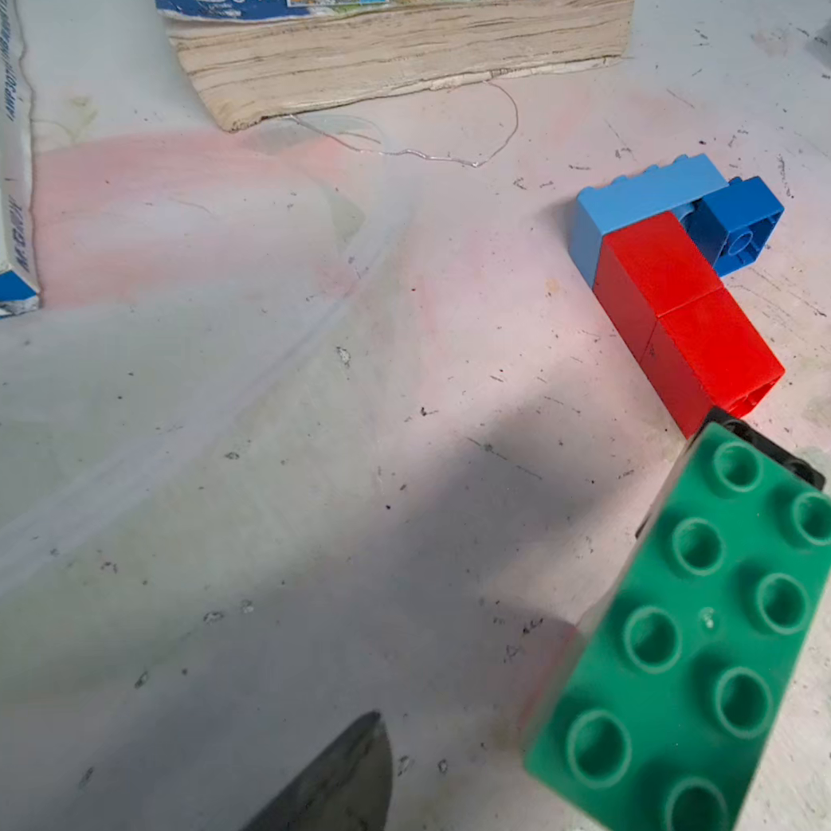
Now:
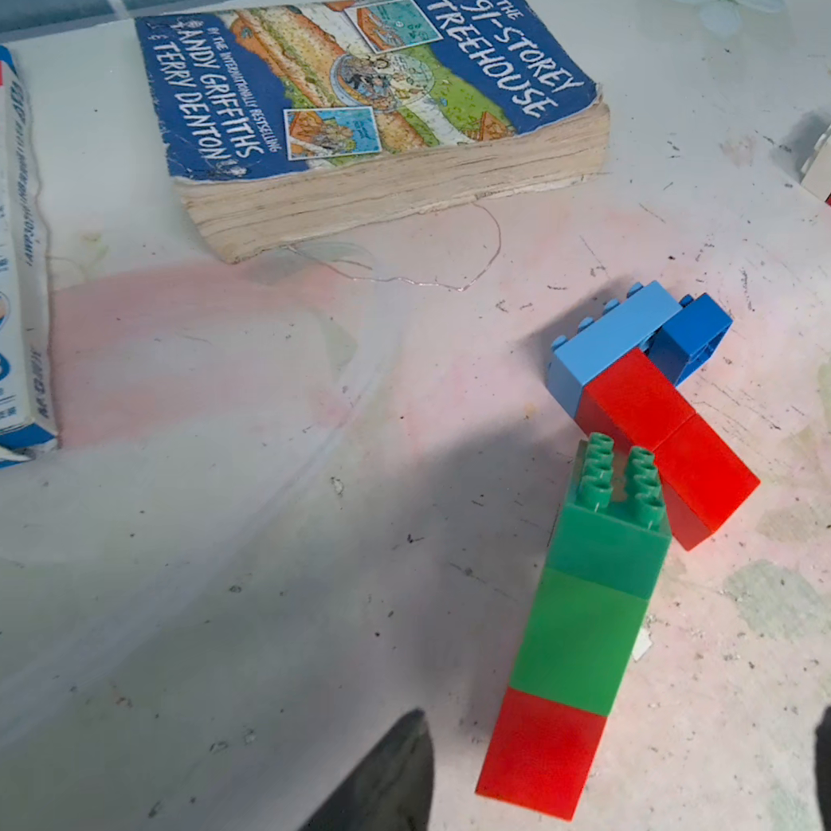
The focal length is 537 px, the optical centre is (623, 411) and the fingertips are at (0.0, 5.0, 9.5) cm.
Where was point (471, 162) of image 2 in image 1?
[485, 23]
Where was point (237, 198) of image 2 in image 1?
[232, 44]
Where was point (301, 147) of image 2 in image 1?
out of view
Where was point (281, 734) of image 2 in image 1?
[282, 608]
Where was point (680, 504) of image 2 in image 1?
[698, 376]
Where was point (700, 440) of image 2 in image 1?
[722, 309]
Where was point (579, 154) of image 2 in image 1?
[601, 26]
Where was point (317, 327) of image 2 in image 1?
[321, 197]
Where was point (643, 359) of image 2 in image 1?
[673, 225]
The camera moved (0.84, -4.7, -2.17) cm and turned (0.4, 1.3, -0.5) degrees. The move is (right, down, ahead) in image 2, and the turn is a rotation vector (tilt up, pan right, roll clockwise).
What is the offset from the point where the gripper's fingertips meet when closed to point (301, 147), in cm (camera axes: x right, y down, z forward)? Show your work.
Match in image 1: out of view, so can't triangulate
Depth by eye ≈ 23.5 cm
Right of the camera ≈ -14.1 cm
Down from the camera ≈ -10.9 cm
Offset = (right, down, depth) - fingertips = (-14.1, -10.9, 23.5) - (0.0, 5.0, 9.5) = (-14.1, -15.9, 14.0) cm
Between the fingers? no
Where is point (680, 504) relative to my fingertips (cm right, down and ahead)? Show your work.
Match in image 1: (698, 376)
Lens distortion: small
With the camera's turn undone = (698, 376) rotated by (-0.4, -1.3, 0.5) degrees = (686, 380)
Parallax in y = 380 - 504 = -124 px
Pixels from centre = 380 - 411 = -31 px
Depth = (focal length × move down - pixels from centre × move ahead) / parallax = (537 × (-4.7) - (-31) × (-2.17)) / (-124) = (-2523.9 - 67.27) / (-124) = -2591.17 / (-124) = 20.9 cm
Right of the camera ≈ 2.2 cm
Down from the camera ≈ 3.4 cm
Offset = (right, down, depth) - fingertips = (2.2, 3.4, 20.9) - (0.0, 5.0, 9.5) = (2.2, -1.6, 11.4) cm
Between the fingers? no
